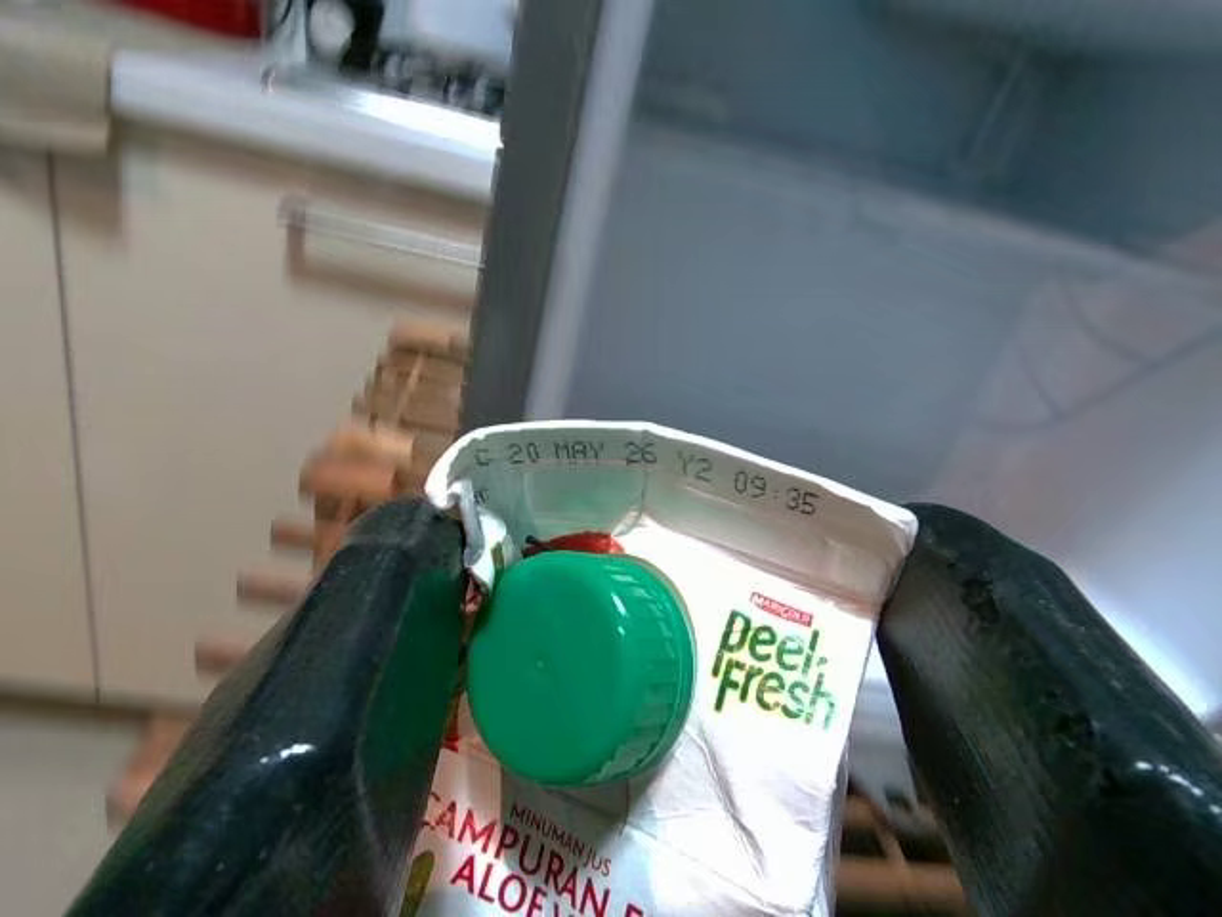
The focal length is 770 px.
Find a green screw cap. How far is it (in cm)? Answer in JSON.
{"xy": [577, 667], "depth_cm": 8.3}
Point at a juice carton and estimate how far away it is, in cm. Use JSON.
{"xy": [671, 671], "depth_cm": 8.5}
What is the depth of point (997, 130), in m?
0.539
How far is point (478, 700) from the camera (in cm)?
8.9
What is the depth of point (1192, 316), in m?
0.405
